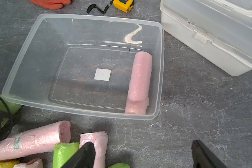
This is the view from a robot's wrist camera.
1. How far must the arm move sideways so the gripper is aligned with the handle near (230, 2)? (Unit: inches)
6.8 in to the right
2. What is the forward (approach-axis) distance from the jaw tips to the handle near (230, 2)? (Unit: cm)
22.7 cm
